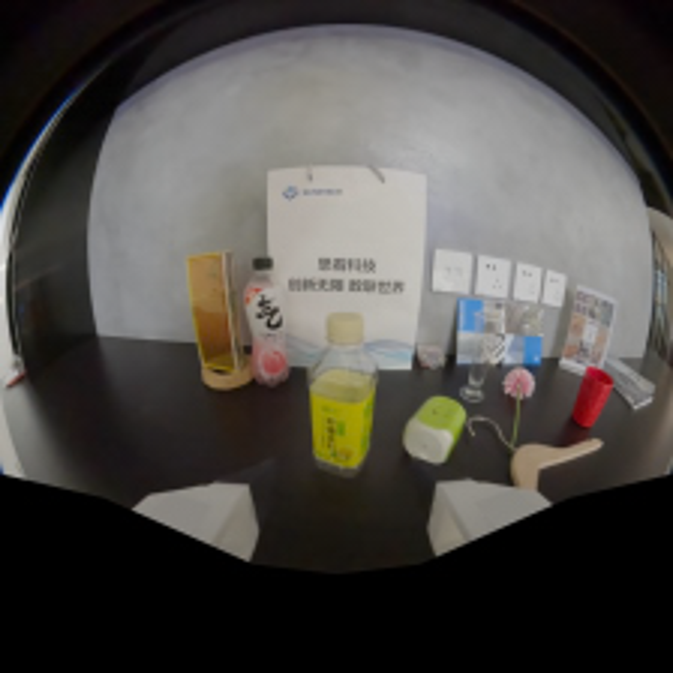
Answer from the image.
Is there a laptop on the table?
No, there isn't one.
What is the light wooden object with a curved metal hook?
It is a clothes hanger.
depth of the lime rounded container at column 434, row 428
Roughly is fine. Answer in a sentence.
From where the picture was taken, the lime rounded container at column 434, row 428 is about 0.25 m away.
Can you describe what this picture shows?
A wide-angle view of a dark table holding drink bottles, a red cup, a pink flower, a wooden hanger and other small items, with a white printed sign and a grey wall behind them and two pale gripper fingers in front.
